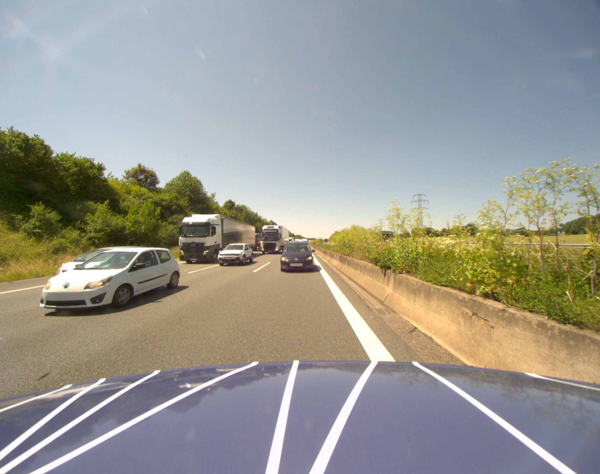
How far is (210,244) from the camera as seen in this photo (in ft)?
57.6

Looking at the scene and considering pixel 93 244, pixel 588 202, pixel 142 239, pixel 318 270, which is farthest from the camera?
pixel 142 239

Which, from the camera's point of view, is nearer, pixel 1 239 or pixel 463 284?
pixel 463 284

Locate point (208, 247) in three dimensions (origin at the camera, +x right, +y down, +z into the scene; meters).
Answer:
(-6.95, 0.87, 17.49)

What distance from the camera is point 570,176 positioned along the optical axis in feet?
8.83

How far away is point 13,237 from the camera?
1555 cm

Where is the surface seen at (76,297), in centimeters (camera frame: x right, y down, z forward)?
(-493, 134, 499)

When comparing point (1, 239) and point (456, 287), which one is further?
point (1, 239)

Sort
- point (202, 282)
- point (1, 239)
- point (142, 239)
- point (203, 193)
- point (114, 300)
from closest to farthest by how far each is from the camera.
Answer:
point (114, 300), point (202, 282), point (1, 239), point (142, 239), point (203, 193)

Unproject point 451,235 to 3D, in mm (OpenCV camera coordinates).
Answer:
(3691, -20, 5725)

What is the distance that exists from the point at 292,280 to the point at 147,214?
2232cm

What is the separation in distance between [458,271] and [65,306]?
7624mm

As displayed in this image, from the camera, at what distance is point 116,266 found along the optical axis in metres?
7.25

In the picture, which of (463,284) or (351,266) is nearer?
(463,284)

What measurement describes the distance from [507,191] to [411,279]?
7.08 feet

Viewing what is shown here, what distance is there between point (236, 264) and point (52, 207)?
19.1 meters

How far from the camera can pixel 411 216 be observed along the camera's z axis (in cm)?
571

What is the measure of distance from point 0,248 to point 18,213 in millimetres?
6748

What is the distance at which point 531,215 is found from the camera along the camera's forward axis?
2584 mm

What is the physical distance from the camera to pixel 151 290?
6.82 m

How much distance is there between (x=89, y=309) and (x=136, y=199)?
30.5 metres

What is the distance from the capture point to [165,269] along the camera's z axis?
7.53 m

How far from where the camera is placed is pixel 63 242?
54.1ft
